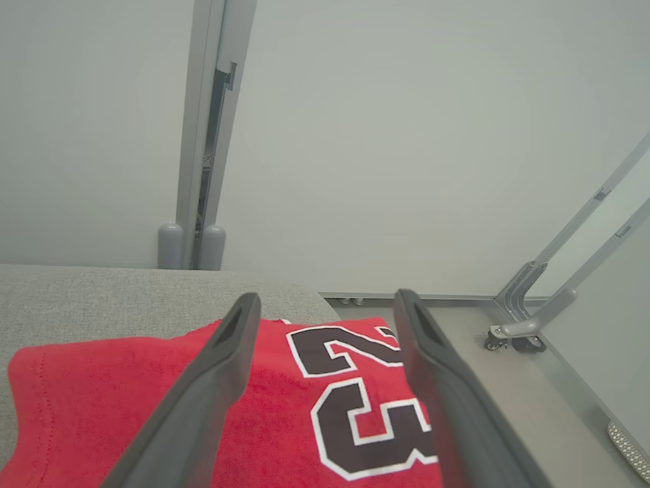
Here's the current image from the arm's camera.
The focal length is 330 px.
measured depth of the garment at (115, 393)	16 cm
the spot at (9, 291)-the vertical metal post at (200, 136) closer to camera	the spot at (9, 291)
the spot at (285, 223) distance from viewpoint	64 cm
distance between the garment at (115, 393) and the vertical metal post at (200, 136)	42 cm
